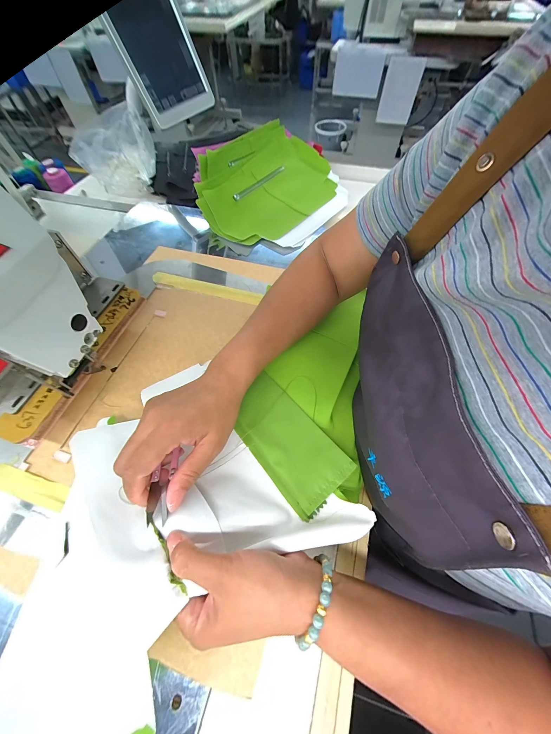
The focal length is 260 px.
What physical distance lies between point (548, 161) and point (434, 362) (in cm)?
12.8

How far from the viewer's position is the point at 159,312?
412mm

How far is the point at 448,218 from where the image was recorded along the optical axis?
0.203 m

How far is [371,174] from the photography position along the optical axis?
67.5 centimetres

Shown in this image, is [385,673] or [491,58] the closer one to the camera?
[385,673]

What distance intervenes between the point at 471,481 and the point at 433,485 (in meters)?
0.027

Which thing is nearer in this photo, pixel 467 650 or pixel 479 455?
pixel 479 455

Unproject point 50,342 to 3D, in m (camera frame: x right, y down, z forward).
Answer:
(-0.205, -0.022, 0.237)

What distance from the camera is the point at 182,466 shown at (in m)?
0.227

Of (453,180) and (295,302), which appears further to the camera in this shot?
(295,302)

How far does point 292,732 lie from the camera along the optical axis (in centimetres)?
20.8

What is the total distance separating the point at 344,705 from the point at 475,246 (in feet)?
1.220

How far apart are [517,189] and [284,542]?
0.294m

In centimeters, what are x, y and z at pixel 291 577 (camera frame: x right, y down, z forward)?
(1.2, 15.0, 18.5)

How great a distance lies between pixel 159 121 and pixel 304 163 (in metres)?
0.302

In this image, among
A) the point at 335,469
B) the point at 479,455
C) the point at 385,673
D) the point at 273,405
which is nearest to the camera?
the point at 479,455

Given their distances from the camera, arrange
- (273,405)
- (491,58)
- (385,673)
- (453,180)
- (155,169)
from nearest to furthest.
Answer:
1. (385,673)
2. (453,180)
3. (273,405)
4. (155,169)
5. (491,58)

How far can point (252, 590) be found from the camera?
174 mm

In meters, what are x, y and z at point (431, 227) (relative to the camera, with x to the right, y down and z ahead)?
(0.128, -0.115, 0.214)

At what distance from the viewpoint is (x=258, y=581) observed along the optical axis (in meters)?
0.177

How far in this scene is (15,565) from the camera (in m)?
0.252

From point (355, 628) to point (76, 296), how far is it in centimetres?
35.5

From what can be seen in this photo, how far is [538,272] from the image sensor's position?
0.129 metres
